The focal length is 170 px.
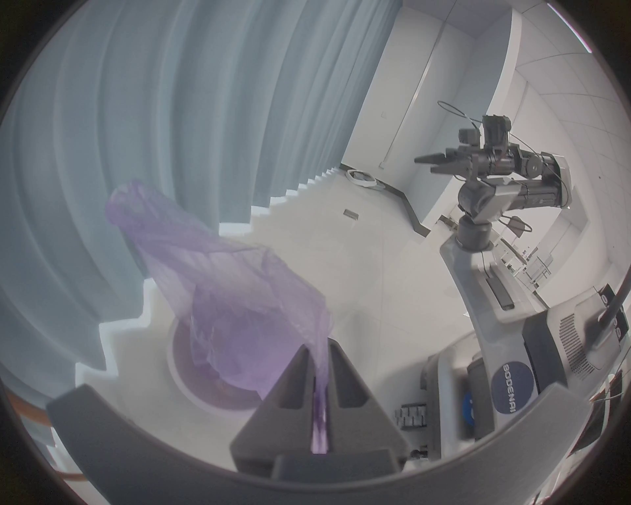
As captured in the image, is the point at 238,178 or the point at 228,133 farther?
the point at 238,178

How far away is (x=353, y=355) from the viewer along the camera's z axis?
484 millimetres

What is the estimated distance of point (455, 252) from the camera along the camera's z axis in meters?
0.34

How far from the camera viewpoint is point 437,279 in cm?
98.5

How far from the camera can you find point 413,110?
1.55m

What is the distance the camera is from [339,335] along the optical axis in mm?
525

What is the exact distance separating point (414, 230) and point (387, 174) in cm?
111.3

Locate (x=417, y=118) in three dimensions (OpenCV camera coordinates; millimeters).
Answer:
(1299, -1690, 1597)

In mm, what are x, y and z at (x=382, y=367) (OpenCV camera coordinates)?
(222, 377, 477)

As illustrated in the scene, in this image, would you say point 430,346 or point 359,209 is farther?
point 359,209

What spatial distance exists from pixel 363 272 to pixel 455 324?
61.5cm

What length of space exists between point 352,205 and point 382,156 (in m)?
1.24

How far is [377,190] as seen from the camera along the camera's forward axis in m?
2.02

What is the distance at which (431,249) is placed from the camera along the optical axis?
1302mm

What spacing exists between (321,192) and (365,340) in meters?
1.15

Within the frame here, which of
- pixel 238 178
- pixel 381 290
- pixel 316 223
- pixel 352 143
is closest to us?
pixel 238 178

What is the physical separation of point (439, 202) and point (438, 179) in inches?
12.11

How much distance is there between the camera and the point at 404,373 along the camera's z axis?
1.556 ft

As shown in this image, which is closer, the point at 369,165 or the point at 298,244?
the point at 298,244

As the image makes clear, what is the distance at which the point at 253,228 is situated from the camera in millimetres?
787

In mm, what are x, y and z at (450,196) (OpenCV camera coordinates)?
(1157, -477, 1176)

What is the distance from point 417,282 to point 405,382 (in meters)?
0.59

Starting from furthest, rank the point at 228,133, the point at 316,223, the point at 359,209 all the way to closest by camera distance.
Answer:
the point at 359,209 → the point at 316,223 → the point at 228,133
